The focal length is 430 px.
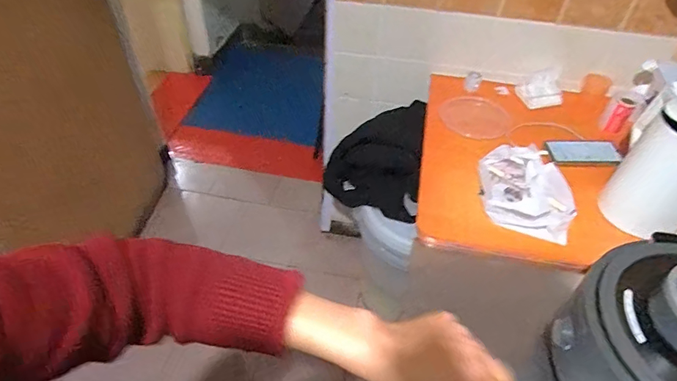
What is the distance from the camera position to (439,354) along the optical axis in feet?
1.170

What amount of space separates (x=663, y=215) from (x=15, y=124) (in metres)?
1.390

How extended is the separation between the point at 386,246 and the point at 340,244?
1.804ft

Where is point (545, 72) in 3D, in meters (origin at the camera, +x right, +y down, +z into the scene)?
(0.574, -0.327, 1.201)

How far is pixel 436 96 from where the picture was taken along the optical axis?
3.923 feet

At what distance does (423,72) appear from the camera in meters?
1.251

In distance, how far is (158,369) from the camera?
1.489 metres

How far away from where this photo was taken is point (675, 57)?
1.124 metres

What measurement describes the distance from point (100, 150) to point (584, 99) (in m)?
1.459

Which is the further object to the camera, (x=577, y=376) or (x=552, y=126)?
(x=552, y=126)

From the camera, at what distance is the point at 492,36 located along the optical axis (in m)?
1.162

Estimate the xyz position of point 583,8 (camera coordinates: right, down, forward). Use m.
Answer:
(0.614, -0.455, 1.085)

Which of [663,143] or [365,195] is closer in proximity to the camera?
[663,143]

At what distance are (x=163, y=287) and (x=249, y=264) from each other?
76mm

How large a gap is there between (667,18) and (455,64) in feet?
1.678

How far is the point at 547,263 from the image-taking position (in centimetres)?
82.3

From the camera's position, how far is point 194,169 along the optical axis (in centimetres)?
212.7

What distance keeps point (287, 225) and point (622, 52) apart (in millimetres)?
1359

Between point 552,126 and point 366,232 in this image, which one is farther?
point 366,232

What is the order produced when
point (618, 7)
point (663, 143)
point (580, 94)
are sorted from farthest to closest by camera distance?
point (580, 94) > point (618, 7) > point (663, 143)

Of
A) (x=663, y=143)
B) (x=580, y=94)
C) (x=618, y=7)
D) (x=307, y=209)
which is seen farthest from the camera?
(x=307, y=209)

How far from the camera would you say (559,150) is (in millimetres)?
1035

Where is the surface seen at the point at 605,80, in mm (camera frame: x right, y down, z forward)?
(740, -306, 1204)
